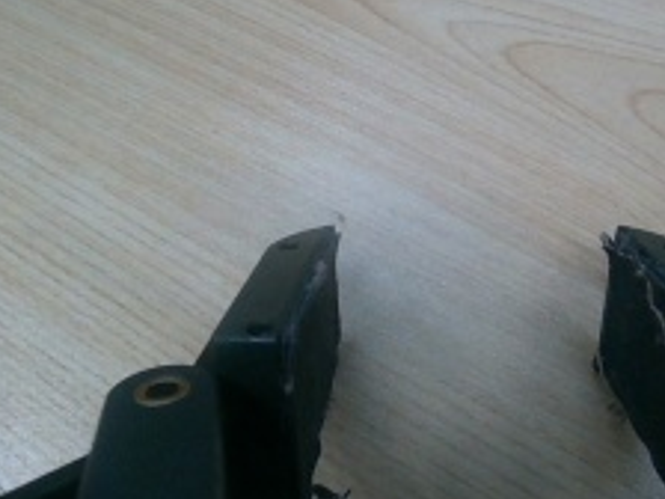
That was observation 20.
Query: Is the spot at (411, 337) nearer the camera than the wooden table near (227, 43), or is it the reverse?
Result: spot at (411, 337)
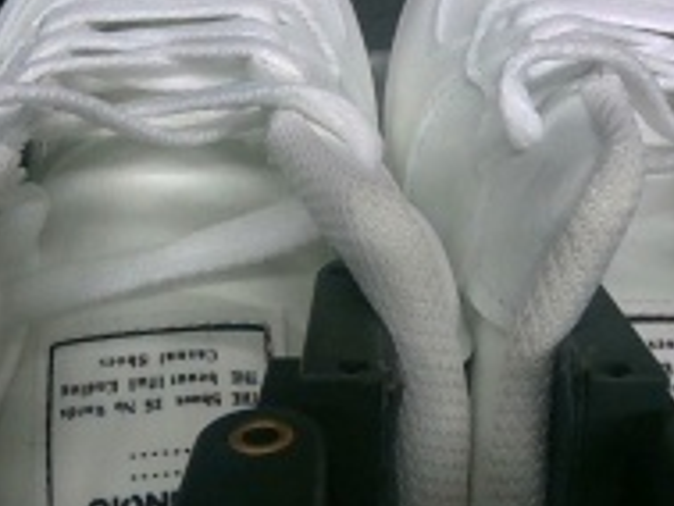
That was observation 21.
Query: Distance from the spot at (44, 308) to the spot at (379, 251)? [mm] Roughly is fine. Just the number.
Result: 64
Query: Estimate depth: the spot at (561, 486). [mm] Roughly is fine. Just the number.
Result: 78
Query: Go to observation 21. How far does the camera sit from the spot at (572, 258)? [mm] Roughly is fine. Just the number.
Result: 89
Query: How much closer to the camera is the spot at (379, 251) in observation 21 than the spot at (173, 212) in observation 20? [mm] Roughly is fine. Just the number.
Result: 40
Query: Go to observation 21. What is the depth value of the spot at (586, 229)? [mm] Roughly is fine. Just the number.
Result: 91
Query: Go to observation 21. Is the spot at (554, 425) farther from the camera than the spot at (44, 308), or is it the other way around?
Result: spot at (44, 308)
